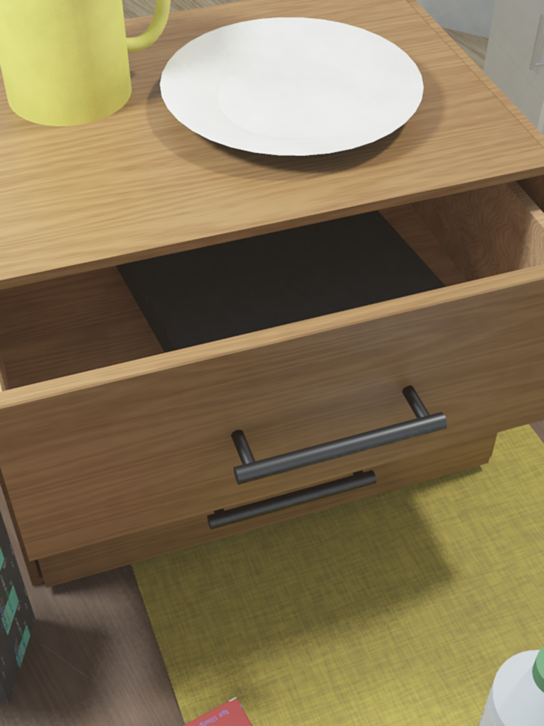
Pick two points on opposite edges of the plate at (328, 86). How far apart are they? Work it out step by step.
Real size ~ 18.2 cm
Edge pixels: (161, 86), (423, 86)
Apparent size = 423 - 161 = 262 px
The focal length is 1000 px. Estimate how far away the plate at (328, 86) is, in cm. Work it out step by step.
Distance = focal length * real size / apparent size = 1000 * 18.2 / 262 = 69.5 cm
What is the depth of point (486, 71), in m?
2.568
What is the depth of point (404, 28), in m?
0.787
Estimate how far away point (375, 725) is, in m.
0.714
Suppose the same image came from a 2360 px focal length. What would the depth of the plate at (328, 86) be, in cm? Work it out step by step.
Distance = focal length * real size / apparent size = 2360 * 18.2 / 262 = 163.9 cm
